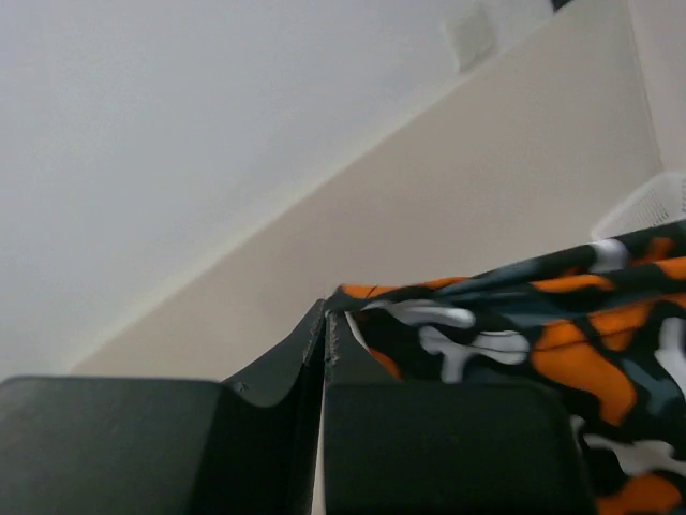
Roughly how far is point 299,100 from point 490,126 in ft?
1.066

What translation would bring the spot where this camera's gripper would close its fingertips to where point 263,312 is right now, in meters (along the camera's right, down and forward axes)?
(-0.093, 0.049, 0.487)

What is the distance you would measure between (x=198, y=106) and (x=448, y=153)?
38.6cm

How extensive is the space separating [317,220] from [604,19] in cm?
63.9

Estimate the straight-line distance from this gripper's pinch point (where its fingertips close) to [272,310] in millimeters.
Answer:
499

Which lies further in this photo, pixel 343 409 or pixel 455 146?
pixel 455 146

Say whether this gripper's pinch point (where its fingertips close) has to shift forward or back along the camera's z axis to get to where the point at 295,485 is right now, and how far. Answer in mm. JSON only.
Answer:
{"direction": "back", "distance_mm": 76}

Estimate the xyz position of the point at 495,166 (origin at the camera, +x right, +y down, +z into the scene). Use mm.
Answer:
(287, -175, 730)

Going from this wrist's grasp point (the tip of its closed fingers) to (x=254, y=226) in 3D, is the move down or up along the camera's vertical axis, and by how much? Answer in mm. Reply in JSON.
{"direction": "up", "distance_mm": 77}

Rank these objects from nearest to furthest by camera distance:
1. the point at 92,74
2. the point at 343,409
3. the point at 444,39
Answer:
the point at 343,409
the point at 92,74
the point at 444,39

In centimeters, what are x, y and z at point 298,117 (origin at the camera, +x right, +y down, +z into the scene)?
(-4.5, -21.9, 62.0)

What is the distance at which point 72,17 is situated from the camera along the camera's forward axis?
0.496 meters

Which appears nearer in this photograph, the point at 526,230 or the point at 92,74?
the point at 92,74

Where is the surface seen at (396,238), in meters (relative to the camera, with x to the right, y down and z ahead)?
(0.107, -0.047, 0.688)

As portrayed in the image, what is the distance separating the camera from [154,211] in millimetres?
575

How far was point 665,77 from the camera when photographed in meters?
0.779

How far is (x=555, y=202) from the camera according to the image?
0.811 metres

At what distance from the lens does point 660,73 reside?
781mm

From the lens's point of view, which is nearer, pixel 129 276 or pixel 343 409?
pixel 343 409

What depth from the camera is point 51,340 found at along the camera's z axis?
561 mm

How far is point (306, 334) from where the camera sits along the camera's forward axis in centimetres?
11.3

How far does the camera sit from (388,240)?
2.243 ft

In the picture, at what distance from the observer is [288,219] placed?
0.619m

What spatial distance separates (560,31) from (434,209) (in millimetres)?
380

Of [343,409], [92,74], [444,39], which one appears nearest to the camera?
[343,409]

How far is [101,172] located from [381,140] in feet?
1.280

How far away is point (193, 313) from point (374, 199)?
31.4cm
